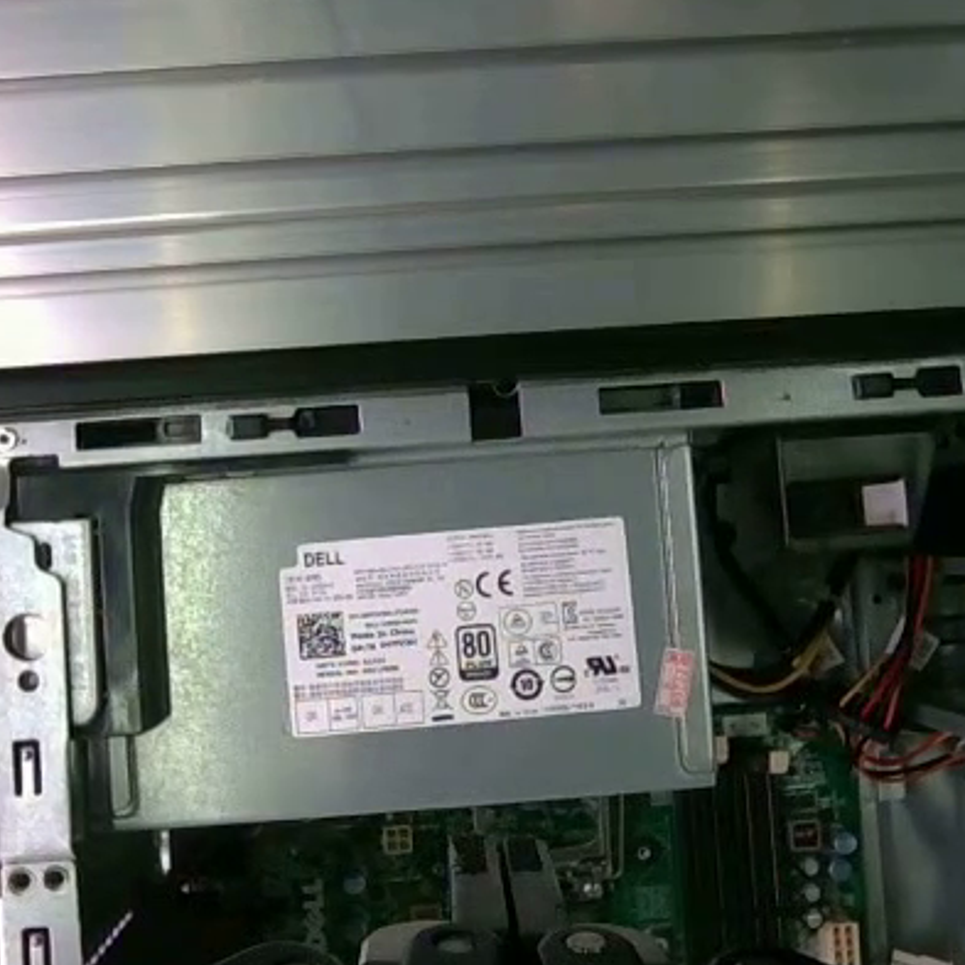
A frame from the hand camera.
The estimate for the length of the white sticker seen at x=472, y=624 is seventy-seven millimetres.
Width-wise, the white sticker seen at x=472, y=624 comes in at forty-two millimetres.
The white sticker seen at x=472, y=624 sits two hundred fifteen millimetres from the camera.
